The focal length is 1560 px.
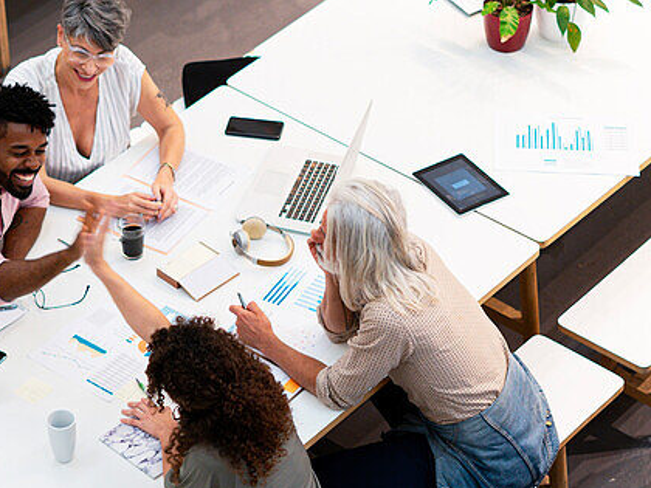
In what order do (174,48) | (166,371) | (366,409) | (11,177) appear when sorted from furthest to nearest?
(174,48) → (366,409) → (11,177) → (166,371)

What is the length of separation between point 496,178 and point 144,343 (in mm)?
1105

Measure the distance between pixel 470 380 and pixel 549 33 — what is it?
4.82 feet

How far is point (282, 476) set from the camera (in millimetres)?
3197

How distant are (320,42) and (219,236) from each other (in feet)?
2.99

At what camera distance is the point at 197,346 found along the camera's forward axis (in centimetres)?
312

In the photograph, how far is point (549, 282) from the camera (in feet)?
16.2

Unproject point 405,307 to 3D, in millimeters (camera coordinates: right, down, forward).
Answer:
(180, 143, 3496)

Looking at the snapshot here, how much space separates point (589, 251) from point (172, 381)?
7.44 feet

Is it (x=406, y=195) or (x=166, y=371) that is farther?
(x=406, y=195)

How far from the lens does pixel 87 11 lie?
158 inches

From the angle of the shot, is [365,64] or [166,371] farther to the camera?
[365,64]

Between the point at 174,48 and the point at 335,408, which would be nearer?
the point at 335,408

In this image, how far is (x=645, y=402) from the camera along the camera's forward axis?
434cm

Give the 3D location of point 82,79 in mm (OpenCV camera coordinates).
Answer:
(-641, -433, 4174)

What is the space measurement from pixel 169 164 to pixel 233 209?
225 millimetres

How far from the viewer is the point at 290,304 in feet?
12.5

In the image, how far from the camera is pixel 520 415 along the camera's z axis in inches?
146

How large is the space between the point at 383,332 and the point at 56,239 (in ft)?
3.14

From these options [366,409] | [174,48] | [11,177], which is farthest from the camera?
[174,48]

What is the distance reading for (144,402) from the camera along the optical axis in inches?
138

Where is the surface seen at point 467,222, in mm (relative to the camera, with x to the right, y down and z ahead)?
(371, -56, 4077)

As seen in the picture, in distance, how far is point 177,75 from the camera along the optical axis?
5.62 metres
